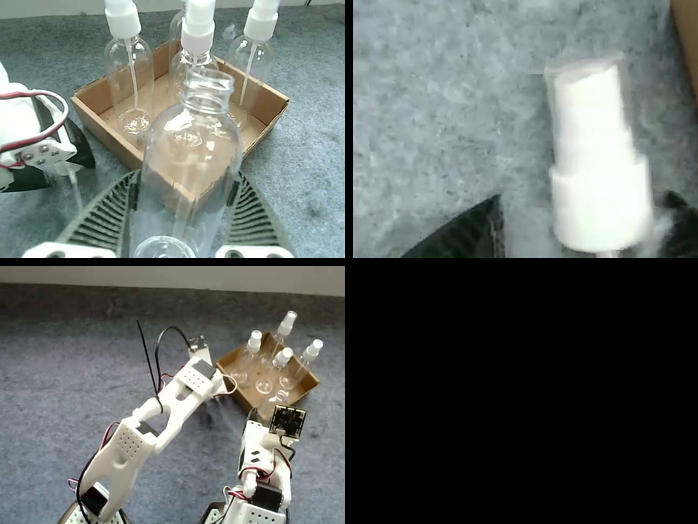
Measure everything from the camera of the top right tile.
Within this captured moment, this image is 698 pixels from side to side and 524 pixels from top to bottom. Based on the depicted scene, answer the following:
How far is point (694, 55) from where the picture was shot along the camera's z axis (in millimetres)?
119

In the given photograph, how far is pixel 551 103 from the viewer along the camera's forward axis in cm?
12.0

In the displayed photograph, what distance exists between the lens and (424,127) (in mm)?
119

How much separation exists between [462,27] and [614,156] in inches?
1.90

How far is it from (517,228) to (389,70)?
55 millimetres

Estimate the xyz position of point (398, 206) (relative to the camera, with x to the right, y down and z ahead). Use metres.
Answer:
(-0.033, 0.020, 0.123)

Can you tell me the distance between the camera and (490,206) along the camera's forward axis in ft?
0.403

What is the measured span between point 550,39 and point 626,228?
51 millimetres

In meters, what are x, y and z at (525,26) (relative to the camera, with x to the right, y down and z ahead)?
(0.000, -0.026, 0.118)

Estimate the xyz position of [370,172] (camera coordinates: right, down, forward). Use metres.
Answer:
(-0.039, 0.011, 0.119)

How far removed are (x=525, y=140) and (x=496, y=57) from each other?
0.076 feet

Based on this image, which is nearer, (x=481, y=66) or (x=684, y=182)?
(x=481, y=66)

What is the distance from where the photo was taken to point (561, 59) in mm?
122

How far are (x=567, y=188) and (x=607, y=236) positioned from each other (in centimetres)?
1.5

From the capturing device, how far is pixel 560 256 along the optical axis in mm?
137

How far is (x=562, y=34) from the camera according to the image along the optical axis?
121mm

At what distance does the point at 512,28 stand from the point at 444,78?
2.1 cm

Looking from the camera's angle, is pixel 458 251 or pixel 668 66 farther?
pixel 668 66

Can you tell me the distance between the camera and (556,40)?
0.396 feet

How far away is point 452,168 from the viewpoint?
0.404ft
